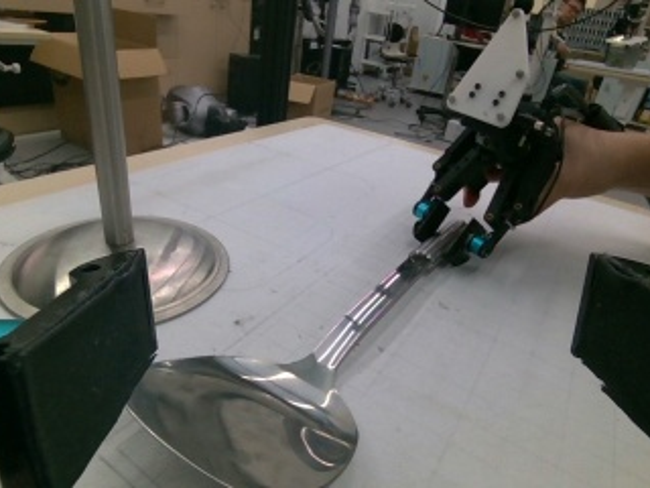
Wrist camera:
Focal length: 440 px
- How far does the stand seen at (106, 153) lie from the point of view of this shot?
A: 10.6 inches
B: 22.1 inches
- A
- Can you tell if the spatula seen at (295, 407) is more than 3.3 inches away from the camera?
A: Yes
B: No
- A
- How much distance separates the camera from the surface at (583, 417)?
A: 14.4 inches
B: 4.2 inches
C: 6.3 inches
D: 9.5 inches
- D
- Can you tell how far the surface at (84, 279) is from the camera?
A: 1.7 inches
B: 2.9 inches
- B
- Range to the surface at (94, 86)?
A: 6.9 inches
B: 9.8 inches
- B
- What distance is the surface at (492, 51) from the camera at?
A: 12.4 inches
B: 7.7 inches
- A
